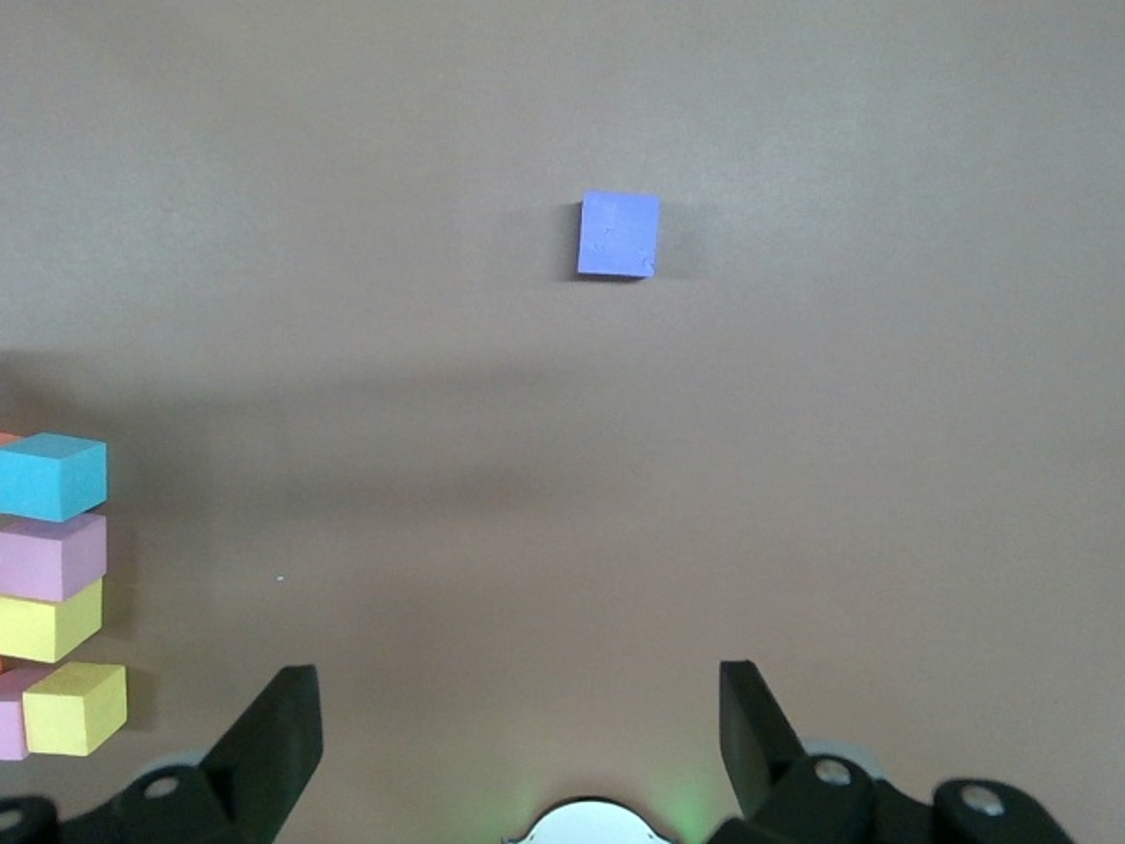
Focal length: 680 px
- Which way, leftward or rightward in the camera's view, must the pink block located at <48, 561> be slid to knock into the purple cube located at <619, 220>?
- rightward
- The gripper is over the pink block located at <48, 561> and must go to the purple cube located at <619, 220>. Which way across the image should it move, right or left?
- right
- If a spotlight crossed the photo starting at the left edge, would it light the yellow block located at <76, 707> before or after lighting the centre?
- before
- If the photo were flipped upside down, which of the purple cube located at <619, 220> or the yellow block located at <76, 707> would end up nearer the top edge?
- the yellow block
